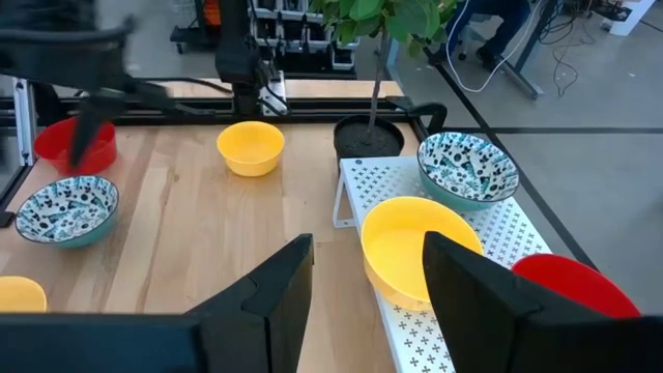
Of the spot at (123, 234) and the spot at (544, 172), the one sitting further away is the spot at (544, 172).
A straight line from the spot at (123, 234) to the spot at (544, 172) would be two hundred twenty-two centimetres long.
For the spot at (289, 204) versus the spot at (598, 183), the deeper object is the spot at (598, 183).
From the viewpoint of this photo, the spot at (592, 143) is two hundred thirty-one centimetres away.
The z-distance from the camera to the spot at (492, 141) is two hundred twenty-one centimetres.
The camera is separated from the spot at (591, 170) by two hundred nine centimetres.
A string stretched from the spot at (591, 170) to the spot at (598, 183) would measure twelve centimetres.
